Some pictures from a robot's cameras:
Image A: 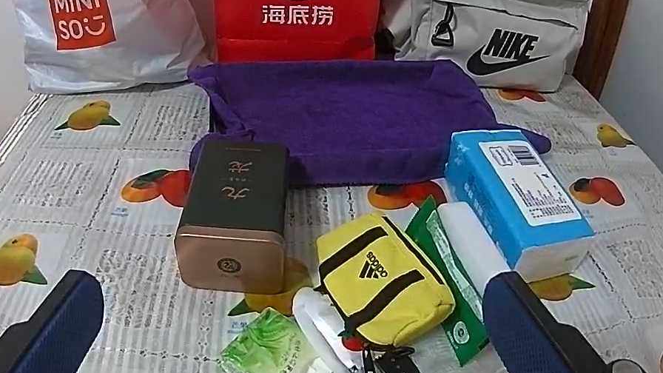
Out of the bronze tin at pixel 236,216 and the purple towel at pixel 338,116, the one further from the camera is the purple towel.
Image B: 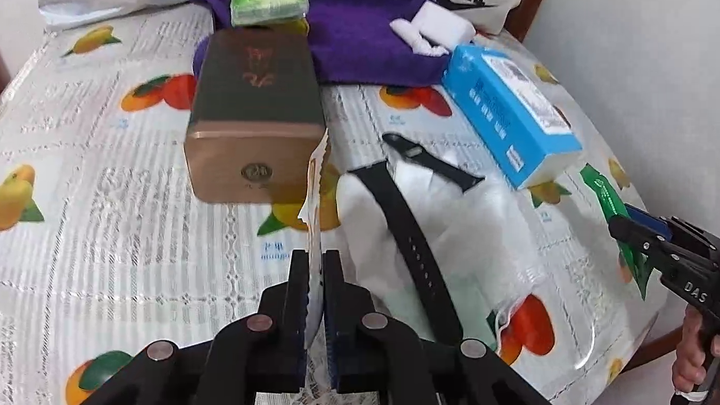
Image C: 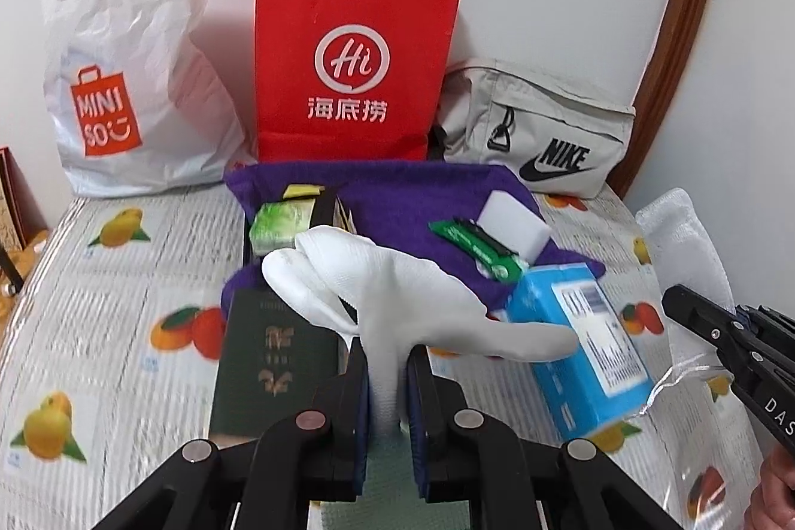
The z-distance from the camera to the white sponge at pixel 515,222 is thirty-nine centimetres.
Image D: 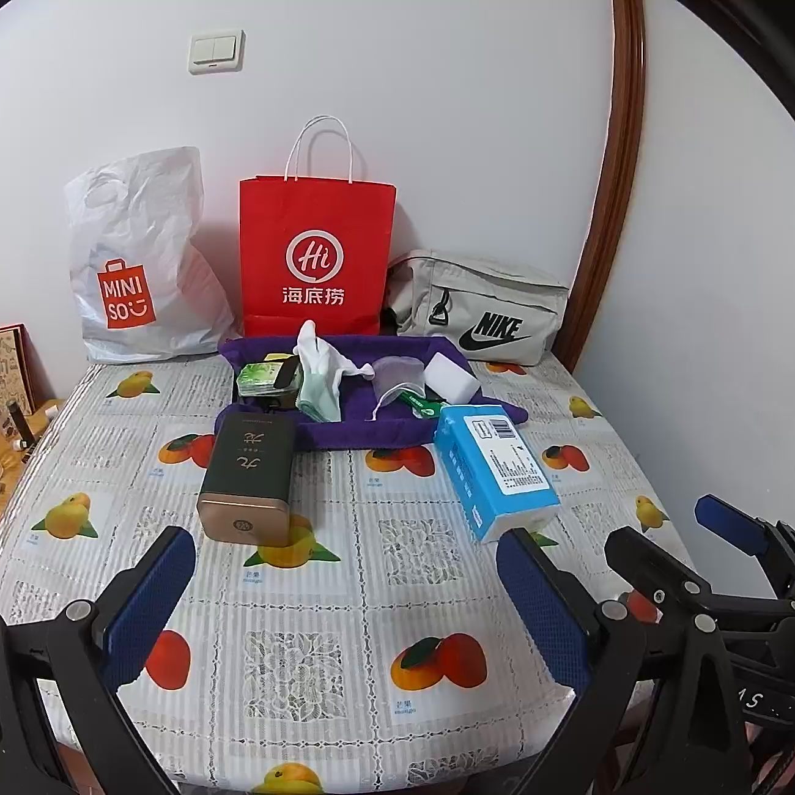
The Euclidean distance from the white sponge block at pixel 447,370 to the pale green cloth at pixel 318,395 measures nineteen centimetres.
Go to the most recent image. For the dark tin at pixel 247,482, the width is eight centimetres.
